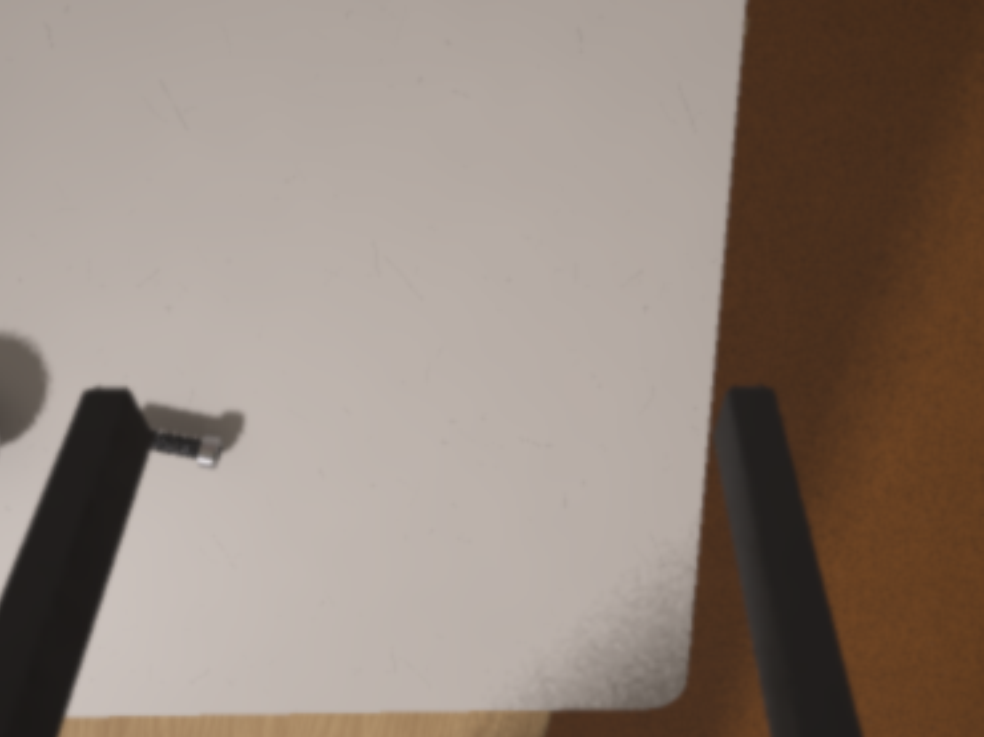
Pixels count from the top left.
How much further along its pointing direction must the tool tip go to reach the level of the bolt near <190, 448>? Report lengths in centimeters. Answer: Around 11 centimeters forward.
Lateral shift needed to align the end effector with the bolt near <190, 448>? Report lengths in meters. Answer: From here, 0.10 meters to the left.
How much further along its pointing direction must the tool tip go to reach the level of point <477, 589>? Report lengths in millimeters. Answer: 88 millimeters along the approach axis.
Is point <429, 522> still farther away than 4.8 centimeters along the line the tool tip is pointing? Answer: Yes.
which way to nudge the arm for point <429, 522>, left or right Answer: left
